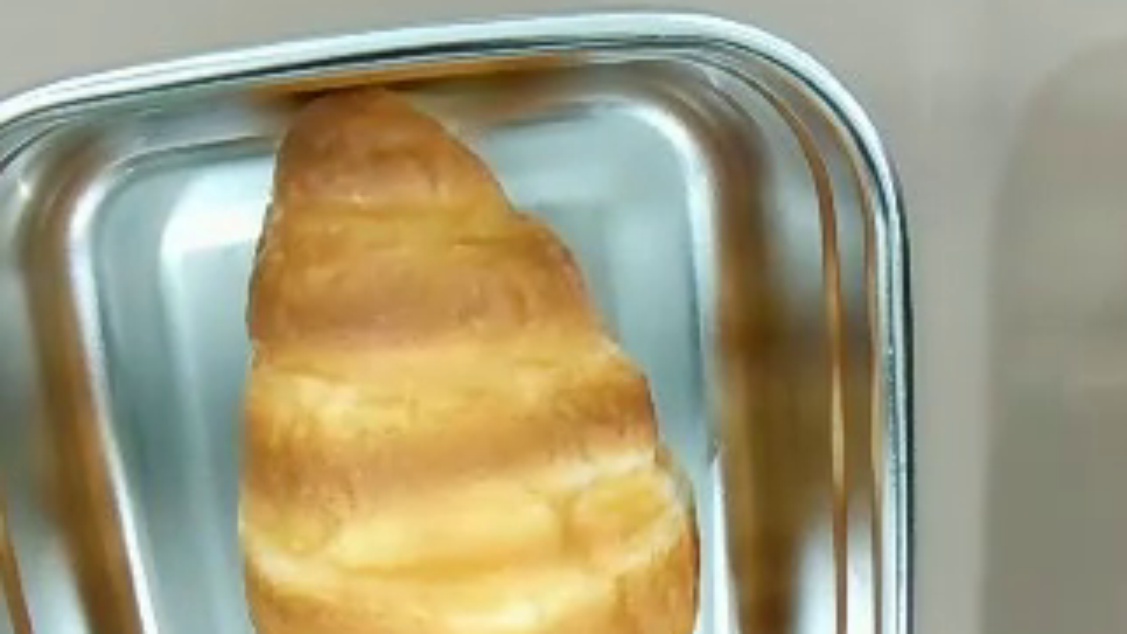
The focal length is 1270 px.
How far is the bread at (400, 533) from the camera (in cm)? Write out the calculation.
Physical size ~ 6.4 cm
Endpoints: (246, 585), (668, 444)
Apparent size = sqrt((668 - 246)**2 + (585 - 444)**2) = 445 px
Depth = focal length * physical size / apparent size = 1270 * 6.4 / 445 = 18.3 cm
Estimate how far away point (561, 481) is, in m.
0.171
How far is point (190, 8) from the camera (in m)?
0.189
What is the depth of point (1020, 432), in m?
0.224
